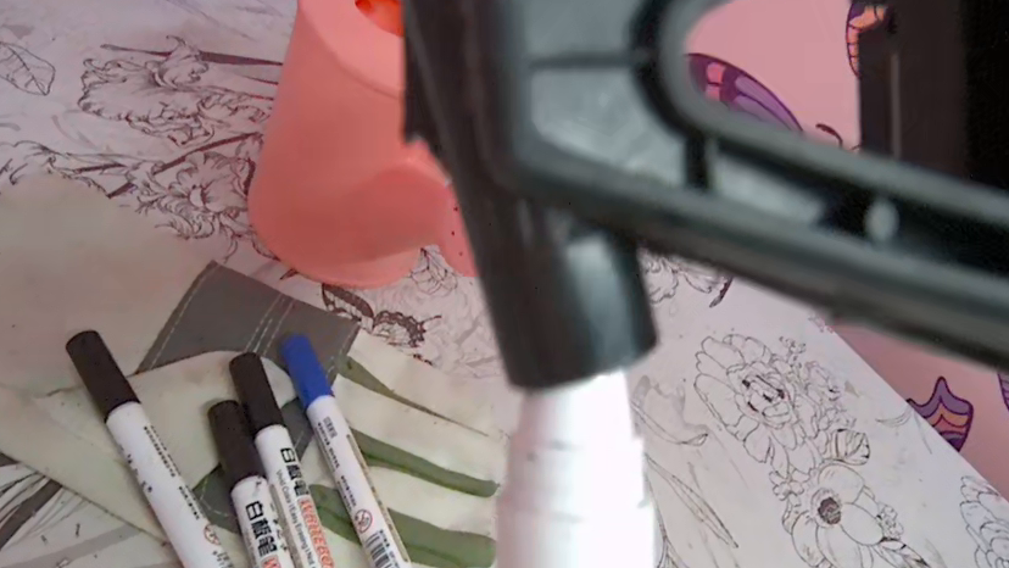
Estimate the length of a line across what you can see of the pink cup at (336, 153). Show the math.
Physical size: about 13.2 cm
Opposite edges: (297, 13), (374, 288)
Size in the image = sqrt((374 - 297)^2 + (288 - 13)^2) = 286 px
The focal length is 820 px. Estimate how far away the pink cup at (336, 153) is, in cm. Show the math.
Distance from the camera = focal length * physical size / size in the image = 820 * 13.2 / 286 = 37.8 cm
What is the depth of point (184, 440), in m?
0.328
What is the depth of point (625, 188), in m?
0.061
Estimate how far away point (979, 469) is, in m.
0.651
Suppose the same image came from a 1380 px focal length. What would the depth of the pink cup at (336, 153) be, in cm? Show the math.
Distance from the camera = focal length * physical size / size in the image = 1380 * 13.2 / 286 = 63.7 cm
